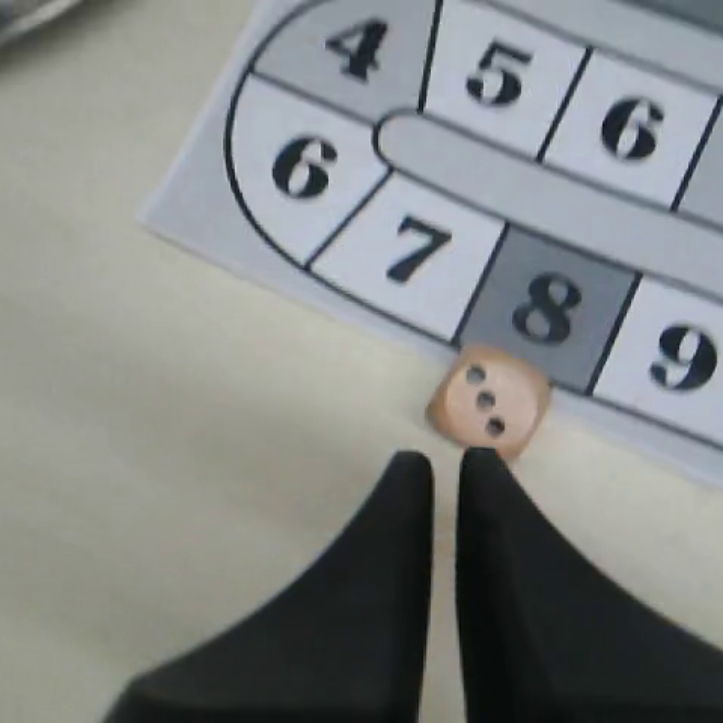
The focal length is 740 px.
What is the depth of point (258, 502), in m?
0.231
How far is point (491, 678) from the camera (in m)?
0.076
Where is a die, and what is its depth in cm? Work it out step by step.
Pixel: (491, 399)
Edges: (445, 379), (538, 425)
Apparent size = sqrt((538 - 445)**2 + (425 - 379)**2) = 104 px
True size ~ 2.9 cm
Depth = focal length * true size / apparent size = 740 * 2.9 / 104 = 20.6 cm
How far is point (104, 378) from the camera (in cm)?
23.6
